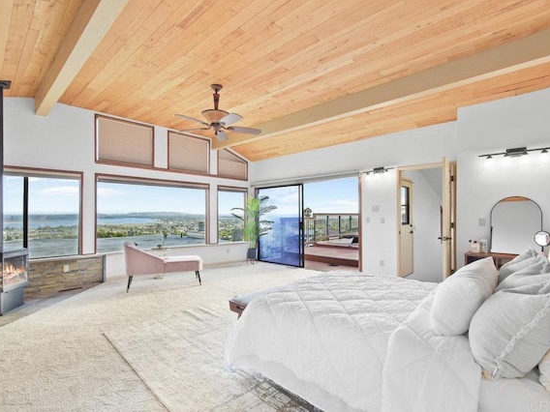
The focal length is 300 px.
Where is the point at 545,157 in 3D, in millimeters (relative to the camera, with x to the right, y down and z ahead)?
(3441, -623, 3932)

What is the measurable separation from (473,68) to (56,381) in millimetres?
4842

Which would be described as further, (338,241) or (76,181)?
(338,241)

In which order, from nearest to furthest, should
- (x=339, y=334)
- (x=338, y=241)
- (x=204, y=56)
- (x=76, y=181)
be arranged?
(x=339, y=334)
(x=204, y=56)
(x=76, y=181)
(x=338, y=241)

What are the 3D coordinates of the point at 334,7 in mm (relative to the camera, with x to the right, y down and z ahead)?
(526, -1767, 2690)

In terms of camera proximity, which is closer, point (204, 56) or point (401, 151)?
point (204, 56)

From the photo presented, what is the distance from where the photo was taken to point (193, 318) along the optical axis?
352 cm

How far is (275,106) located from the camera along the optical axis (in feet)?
16.4

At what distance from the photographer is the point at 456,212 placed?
4.66 m

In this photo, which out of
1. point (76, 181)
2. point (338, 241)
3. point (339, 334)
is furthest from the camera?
point (338, 241)

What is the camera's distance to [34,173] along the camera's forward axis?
15.7 feet

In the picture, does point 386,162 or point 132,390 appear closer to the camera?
point 132,390

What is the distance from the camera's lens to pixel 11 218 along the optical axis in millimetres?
4653

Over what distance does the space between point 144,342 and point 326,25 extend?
3.52 m

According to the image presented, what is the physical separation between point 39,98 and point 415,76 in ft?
17.5

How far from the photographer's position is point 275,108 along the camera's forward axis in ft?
16.6

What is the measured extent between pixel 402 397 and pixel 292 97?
13.5ft

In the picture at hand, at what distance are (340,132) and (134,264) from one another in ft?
14.4

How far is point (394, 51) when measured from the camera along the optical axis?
3.32 metres

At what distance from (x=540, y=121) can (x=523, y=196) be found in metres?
0.98

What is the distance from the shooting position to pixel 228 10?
2.74 metres

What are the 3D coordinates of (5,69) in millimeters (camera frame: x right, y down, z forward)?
(-3240, -1645, 3533)

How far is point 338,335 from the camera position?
1722 millimetres
